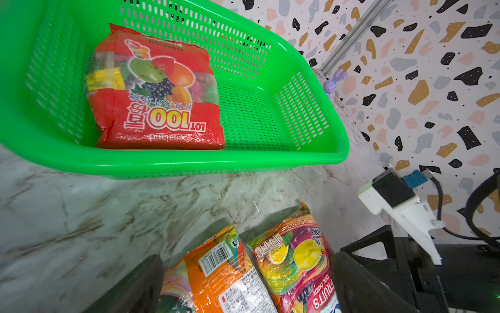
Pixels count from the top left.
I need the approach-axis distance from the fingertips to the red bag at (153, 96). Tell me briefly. The red bag at (153, 96) is 13.7 centimeters ahead.
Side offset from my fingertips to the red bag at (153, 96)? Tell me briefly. Something like 10.1 centimeters left.
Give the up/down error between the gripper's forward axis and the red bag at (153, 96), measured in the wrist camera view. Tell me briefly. Just 6.3 centimeters up.
